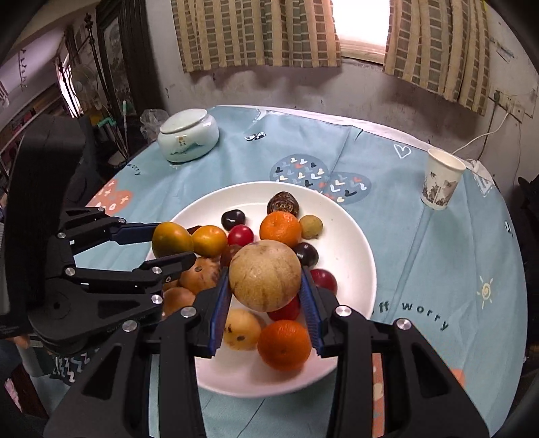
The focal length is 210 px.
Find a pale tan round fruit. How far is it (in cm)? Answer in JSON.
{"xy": [264, 276], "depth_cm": 9.9}
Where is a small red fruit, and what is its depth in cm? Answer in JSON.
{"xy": [241, 235], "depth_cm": 22.9}
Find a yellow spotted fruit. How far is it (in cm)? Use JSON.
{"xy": [242, 327], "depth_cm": 15.3}
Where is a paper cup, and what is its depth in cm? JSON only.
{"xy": [441, 180], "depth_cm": 22.4}
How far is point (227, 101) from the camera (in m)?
1.076
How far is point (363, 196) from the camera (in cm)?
28.9
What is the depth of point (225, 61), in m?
0.830
